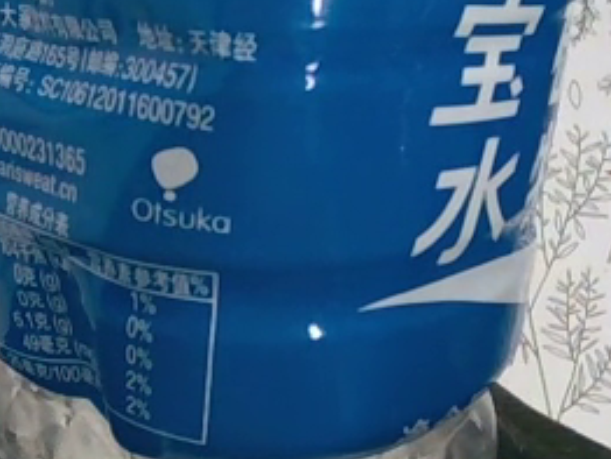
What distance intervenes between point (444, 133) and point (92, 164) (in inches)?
1.04

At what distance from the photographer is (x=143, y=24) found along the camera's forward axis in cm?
6.3

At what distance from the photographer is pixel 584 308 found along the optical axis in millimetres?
343

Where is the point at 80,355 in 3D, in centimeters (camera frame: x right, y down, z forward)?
(-1.9, 1.1, 7.6)

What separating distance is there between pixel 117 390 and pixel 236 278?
1.6cm

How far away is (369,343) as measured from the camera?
0.07 metres

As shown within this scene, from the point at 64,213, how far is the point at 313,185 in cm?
2.0

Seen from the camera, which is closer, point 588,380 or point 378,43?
point 378,43

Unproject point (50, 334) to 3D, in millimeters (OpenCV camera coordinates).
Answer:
(-22, 9, 77)

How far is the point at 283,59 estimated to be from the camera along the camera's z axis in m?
0.06

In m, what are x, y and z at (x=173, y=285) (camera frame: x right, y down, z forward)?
(-0.010, 0.004, 0.069)

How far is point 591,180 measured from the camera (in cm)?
35.4

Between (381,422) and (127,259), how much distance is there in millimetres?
25

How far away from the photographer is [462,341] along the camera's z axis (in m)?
0.08

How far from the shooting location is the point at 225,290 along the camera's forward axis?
6.9 centimetres

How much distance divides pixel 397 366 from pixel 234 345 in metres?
0.01

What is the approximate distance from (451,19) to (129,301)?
0.106 ft

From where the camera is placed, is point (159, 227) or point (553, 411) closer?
point (159, 227)

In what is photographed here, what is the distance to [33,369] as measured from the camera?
3.21 inches

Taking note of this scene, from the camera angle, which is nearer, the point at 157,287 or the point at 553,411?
the point at 157,287

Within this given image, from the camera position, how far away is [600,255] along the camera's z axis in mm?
347
